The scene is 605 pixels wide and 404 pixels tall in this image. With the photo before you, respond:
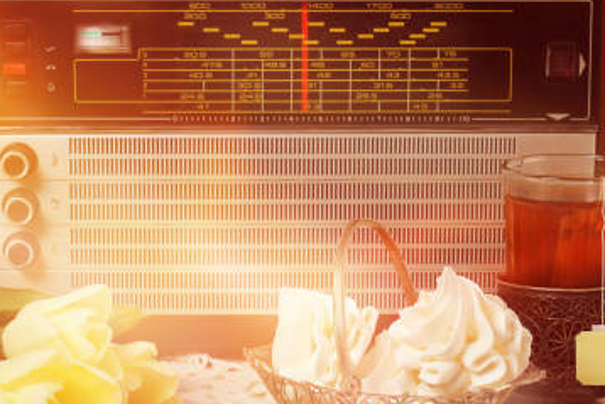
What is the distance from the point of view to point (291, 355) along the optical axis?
848 millimetres

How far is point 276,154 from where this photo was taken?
3.37 feet

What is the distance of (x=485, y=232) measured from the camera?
104cm

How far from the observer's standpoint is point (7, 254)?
1.02 metres

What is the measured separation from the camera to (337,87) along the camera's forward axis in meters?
1.02

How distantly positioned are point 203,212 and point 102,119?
11cm

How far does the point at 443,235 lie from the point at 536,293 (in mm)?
134

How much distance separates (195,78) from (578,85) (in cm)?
31

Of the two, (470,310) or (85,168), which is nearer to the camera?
(470,310)

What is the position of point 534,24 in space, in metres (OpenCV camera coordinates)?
(0.19, -0.14, 1.02)

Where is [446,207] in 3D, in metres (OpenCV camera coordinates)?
(0.12, 0.00, 1.04)

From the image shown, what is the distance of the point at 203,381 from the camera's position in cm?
102

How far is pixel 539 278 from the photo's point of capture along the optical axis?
934 millimetres

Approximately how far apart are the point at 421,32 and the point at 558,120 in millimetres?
132

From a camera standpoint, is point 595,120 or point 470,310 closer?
point 470,310

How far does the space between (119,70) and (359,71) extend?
0.63 ft

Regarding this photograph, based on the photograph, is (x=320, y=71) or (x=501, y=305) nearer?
(x=501, y=305)

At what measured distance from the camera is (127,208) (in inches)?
40.6

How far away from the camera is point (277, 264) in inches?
41.0

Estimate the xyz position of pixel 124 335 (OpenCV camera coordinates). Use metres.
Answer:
(-0.16, 0.12, 1.13)

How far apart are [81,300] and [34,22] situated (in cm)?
28
